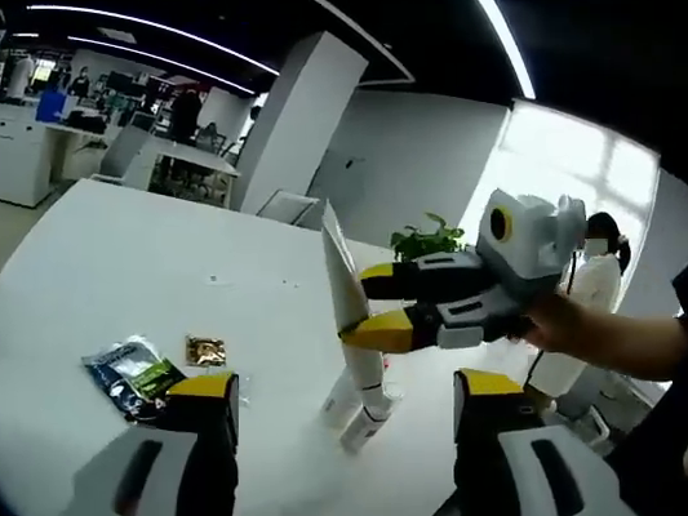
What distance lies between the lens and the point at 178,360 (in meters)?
0.321

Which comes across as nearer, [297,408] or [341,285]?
[341,285]

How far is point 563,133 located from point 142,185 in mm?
3843

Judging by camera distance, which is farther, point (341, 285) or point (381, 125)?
point (381, 125)

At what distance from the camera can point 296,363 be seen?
0.444 meters

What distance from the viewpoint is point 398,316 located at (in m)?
0.183

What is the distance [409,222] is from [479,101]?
168.6 cm

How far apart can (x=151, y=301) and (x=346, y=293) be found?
40.7 centimetres

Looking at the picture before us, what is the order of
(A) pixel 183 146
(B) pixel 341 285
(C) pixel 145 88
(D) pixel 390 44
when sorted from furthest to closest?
1. (C) pixel 145 88
2. (A) pixel 183 146
3. (D) pixel 390 44
4. (B) pixel 341 285

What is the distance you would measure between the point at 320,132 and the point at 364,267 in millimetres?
2361

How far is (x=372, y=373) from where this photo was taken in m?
0.222

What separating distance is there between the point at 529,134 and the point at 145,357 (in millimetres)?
3116

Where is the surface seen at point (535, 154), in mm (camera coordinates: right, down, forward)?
(1867, -1004, 2049)

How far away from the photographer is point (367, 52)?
2775 mm

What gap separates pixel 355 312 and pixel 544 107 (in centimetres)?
314.8

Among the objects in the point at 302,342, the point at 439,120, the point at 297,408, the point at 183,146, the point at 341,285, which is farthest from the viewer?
the point at 439,120

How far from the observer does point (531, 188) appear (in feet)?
6.820

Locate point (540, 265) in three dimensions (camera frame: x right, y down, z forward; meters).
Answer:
(0.135, 0.006, 0.153)

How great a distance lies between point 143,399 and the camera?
0.228m

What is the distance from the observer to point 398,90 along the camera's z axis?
10.708ft

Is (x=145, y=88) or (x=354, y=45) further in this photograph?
(x=145, y=88)

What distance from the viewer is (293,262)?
2.877 feet

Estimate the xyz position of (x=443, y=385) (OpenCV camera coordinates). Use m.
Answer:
(0.226, 0.293, 0.550)
